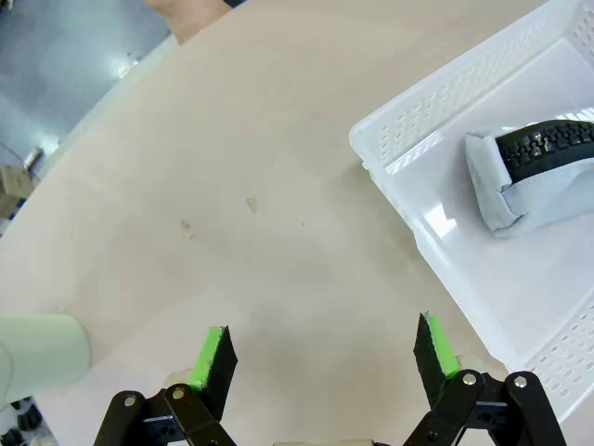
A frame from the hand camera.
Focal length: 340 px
Prompt: Can you tell how far the spot at x=34, y=304 is from the camera?
Options: 59 mm | 300 mm | 101 mm | 174 mm
Response: 300 mm

Prompt: Is the spot at x=322, y=242 in excess of 100 mm from the lens?
Options: No | Yes
Response: Yes

Prompt: From this vantage point, how far off is the pale green cup @ x=42, y=358?
Options: 208 mm | 123 mm | 73 mm
Response: 208 mm

